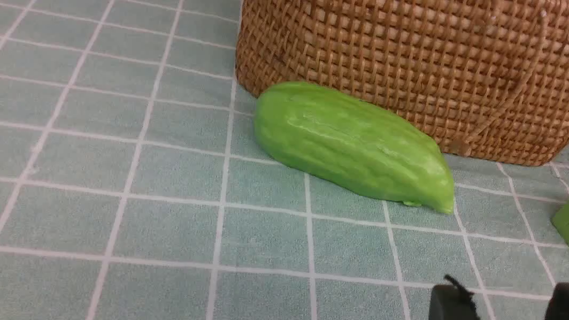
The physical width of the gourd comes out to 53 millimetres.
As far as I can tell, the wicker basket is 279 millimetres from the camera.
The Euclidean distance from the wicker basket @ column 428, row 69 to the gourd @ column 351, row 143 measures 62 millimetres.
